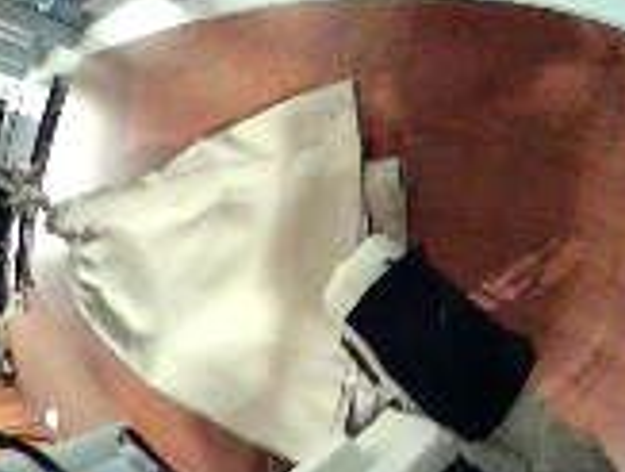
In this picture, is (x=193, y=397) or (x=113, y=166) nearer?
(x=193, y=397)

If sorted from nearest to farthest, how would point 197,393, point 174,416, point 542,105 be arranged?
point 542,105
point 197,393
point 174,416

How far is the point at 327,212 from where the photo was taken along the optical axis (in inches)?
7.98

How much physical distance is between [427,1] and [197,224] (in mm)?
300

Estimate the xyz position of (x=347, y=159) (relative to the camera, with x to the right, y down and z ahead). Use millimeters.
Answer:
(24, -53, 195)

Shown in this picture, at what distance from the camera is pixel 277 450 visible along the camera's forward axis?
0.223 m

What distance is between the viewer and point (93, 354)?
399mm

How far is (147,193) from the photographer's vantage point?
269 mm

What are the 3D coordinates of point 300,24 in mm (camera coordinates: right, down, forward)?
(-8, -215, 250)

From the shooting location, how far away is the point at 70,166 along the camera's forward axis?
47.0cm

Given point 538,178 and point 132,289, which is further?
point 132,289

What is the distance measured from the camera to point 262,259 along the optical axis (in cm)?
22.7

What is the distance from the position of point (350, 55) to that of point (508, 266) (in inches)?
8.38

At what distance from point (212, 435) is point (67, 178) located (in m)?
0.566

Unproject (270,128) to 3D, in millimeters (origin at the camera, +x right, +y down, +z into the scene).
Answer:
(-35, -90, 231)

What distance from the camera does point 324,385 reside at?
0.211 metres

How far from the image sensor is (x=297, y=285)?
0.710 feet

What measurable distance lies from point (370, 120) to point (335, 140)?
4.4 cm

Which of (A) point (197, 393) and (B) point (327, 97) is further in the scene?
(A) point (197, 393)

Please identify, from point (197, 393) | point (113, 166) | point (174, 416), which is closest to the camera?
point (197, 393)

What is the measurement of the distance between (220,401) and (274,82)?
1.017 feet

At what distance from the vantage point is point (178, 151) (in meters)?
0.316

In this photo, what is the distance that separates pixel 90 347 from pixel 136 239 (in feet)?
0.926
